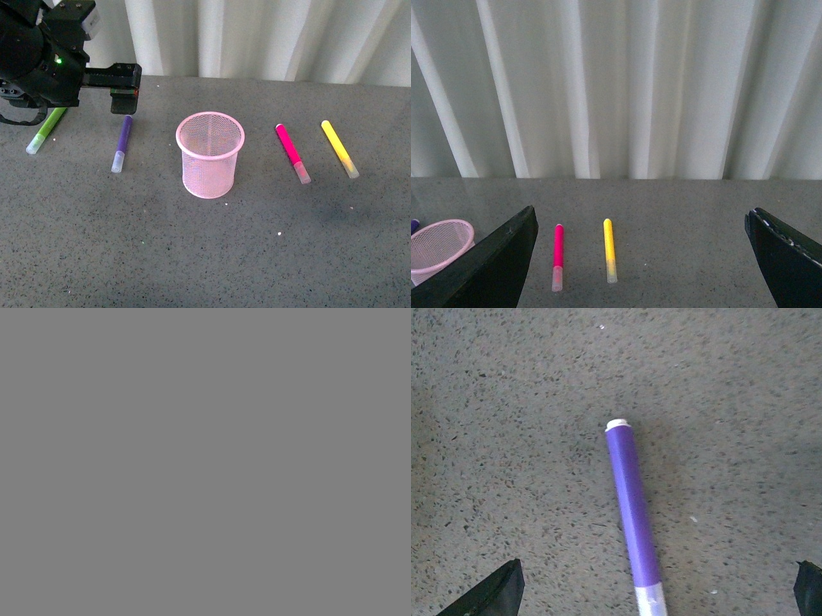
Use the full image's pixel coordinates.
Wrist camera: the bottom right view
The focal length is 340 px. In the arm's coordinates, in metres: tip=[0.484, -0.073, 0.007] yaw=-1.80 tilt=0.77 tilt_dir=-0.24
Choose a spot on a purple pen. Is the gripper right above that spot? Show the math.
Purple pen: pixel (636, 526)
Where the gripper would land: (636, 579)
Gap right in the image ≈ -0.001 m
Gap up in the image ≈ 0.030 m
Image right, in the arm's axes = (cos(yaw), sin(yaw)) = (cos(-1.80), sin(-1.80)) = (-0.227, -0.974)
Image up, in the arm's axes = (-sin(yaw), cos(yaw)) = (0.974, -0.227)
Move = gap right · image right + gap up · image up = -0.001 · (-0.227, -0.974) + 0.030 · (0.974, -0.227) = (0.029, -0.006) m
New position = tip + move = (0.484, -0.073) + (0.029, -0.006) = (0.513, -0.079) m
Distance to move = √(0.029² + (-0.006)²) = 0.030 m
Lined up (within 0.02 m)? 0.030 ≥ 0.02, so no
